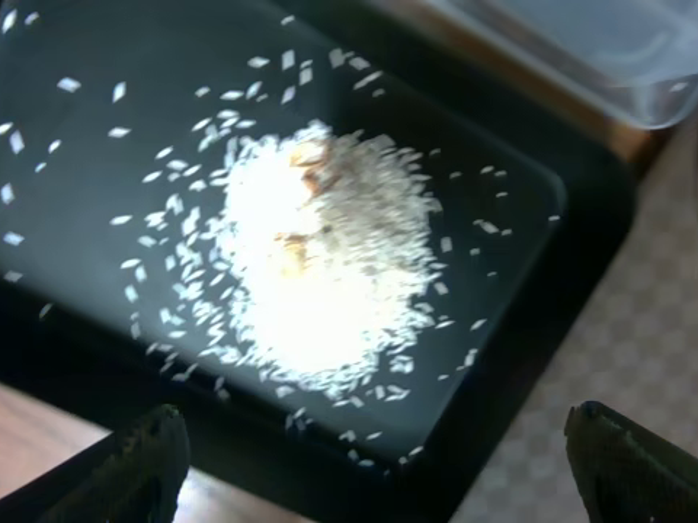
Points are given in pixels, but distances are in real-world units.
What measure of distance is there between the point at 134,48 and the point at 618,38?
0.669ft

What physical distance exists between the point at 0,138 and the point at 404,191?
0.564 feet

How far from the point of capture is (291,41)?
0.651ft

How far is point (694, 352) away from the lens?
8.86 inches

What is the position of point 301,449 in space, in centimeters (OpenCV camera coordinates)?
(-2.2, 9.0, 22.6)

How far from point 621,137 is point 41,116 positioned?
9.92 inches

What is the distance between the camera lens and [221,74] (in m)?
0.200

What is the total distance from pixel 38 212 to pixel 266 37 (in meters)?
0.124

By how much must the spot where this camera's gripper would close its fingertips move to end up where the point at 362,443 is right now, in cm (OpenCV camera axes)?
(0.3, 5.6, 13.6)

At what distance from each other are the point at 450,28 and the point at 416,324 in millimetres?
131

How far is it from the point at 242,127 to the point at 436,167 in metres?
0.086

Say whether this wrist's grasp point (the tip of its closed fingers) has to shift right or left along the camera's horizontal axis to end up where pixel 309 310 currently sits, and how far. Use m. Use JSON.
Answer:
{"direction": "left", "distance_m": 0.022}

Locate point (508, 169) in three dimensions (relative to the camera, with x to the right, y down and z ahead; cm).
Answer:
(7.2, -4.1, 20.9)

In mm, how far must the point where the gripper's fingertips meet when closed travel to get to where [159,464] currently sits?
39

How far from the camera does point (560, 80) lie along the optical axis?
0.659ft

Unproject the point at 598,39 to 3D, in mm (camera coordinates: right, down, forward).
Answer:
(106, -94, 194)

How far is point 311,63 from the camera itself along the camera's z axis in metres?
0.200

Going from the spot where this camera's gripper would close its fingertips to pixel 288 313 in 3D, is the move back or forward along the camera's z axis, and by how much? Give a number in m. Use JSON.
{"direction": "forward", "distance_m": 0.121}

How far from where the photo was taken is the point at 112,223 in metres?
0.211

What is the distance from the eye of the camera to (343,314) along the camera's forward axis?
216mm

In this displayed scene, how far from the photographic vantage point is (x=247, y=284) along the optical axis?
215 millimetres

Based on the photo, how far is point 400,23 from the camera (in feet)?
0.644

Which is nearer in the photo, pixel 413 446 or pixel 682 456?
pixel 682 456

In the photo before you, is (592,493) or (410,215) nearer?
(592,493)
